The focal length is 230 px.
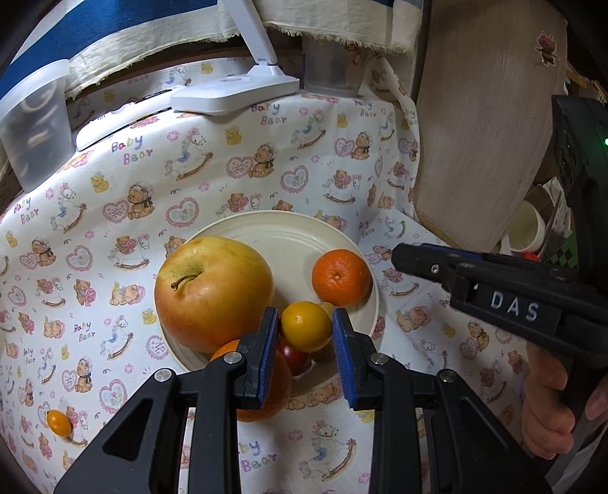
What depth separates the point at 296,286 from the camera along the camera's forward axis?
0.719 feet

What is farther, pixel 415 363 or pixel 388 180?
pixel 388 180

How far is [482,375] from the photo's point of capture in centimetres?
16.5

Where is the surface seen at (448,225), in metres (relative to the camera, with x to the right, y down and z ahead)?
(0.225, -0.044, 0.306)

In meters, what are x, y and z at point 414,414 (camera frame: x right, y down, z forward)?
(0.031, 0.045, 0.049)

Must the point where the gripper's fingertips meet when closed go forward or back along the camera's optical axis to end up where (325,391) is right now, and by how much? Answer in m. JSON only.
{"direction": "forward", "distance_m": 0.027}

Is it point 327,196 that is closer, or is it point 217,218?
point 217,218

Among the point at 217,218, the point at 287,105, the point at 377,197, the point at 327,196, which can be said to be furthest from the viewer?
the point at 377,197

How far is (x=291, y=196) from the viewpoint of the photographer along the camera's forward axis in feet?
0.90

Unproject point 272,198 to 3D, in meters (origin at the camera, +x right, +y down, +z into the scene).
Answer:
(-0.035, -0.065, 0.265)

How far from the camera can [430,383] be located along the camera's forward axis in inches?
2.53

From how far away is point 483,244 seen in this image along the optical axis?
26.2 centimetres

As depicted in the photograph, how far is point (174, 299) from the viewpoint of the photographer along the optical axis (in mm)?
121

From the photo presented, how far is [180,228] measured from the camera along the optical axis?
0.22 metres

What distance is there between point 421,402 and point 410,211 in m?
0.33

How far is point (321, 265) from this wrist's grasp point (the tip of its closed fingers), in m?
0.07

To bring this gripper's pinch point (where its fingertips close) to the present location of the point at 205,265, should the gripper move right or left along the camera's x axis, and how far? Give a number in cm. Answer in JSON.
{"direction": "left", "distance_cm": 6.1}

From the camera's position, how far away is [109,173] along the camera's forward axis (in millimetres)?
139

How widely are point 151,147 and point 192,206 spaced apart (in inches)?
3.06

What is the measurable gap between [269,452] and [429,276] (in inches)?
6.37

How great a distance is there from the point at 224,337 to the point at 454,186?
1.099 feet

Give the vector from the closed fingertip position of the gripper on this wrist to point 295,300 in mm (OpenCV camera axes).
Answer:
(-6, 7, 78)

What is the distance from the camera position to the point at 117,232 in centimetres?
17.8

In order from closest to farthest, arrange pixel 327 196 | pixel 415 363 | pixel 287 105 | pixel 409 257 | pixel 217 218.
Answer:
pixel 409 257
pixel 415 363
pixel 287 105
pixel 217 218
pixel 327 196

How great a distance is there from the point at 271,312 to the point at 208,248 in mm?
67

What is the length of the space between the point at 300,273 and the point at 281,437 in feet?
0.50

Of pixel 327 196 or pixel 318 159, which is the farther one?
pixel 327 196
